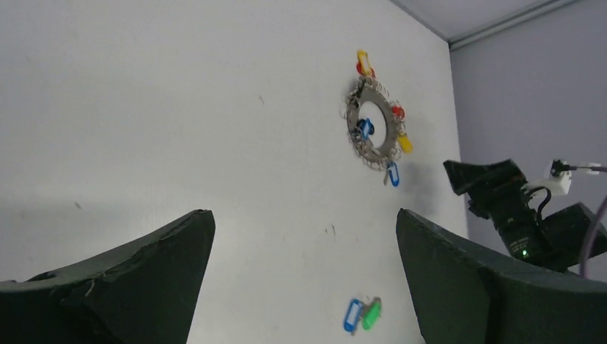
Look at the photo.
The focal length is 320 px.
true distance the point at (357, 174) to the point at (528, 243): 27.8 centimetres
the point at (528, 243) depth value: 46.4 centimetres
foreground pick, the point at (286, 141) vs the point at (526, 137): The point at (286, 141)
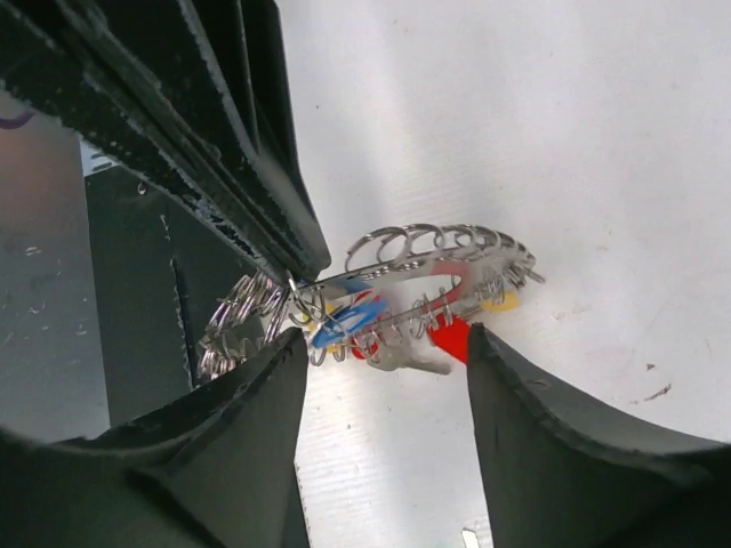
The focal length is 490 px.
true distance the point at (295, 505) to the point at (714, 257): 30.9 centimetres
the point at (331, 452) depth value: 32.2 centimetres
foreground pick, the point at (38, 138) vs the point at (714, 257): The point at (714, 257)
